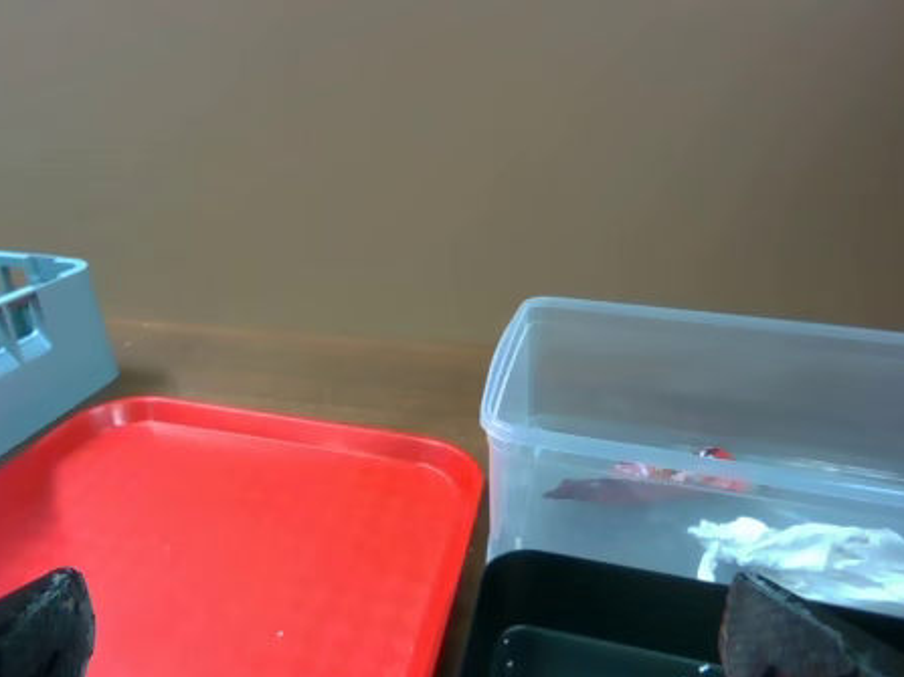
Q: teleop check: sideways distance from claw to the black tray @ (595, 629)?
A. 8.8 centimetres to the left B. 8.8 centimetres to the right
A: B
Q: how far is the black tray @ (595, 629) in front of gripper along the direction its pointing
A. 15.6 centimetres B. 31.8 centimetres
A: A
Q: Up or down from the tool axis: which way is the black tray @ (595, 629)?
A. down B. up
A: A
